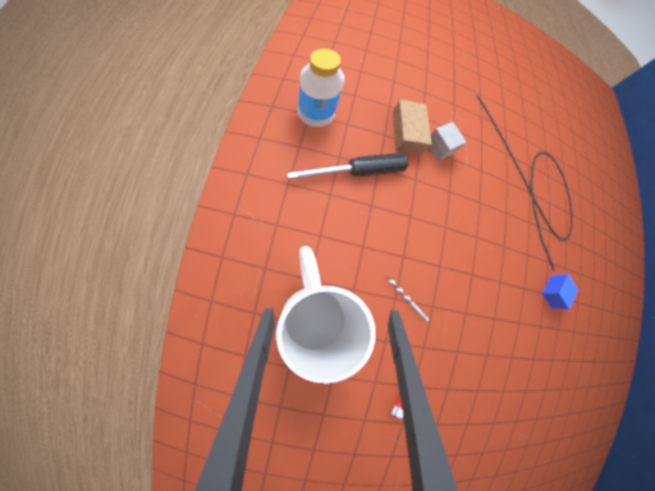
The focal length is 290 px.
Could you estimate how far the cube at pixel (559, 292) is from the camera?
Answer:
Roughly 32 centimeters.
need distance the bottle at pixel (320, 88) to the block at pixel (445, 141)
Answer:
roughly 16 centimeters
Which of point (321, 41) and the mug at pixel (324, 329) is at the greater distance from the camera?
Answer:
Point (321, 41), it's more distant.
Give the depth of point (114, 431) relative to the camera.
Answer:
Maybe 80 centimeters.
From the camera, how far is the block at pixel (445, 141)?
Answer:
The camera is 32 centimeters from the block at pixel (445, 141).
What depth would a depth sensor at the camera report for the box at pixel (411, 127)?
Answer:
Roughly 33 centimeters from the viewpoint.
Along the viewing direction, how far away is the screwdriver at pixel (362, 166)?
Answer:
Around 32 centimeters.
